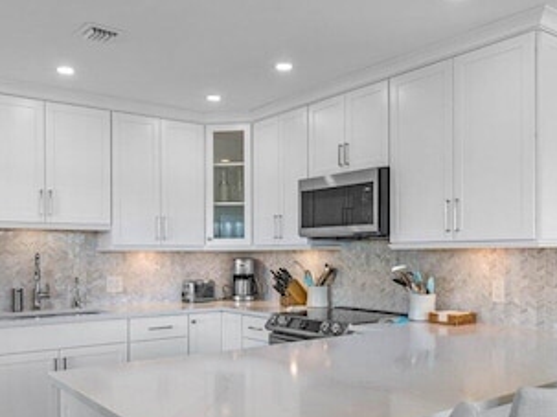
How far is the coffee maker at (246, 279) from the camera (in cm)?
507.2
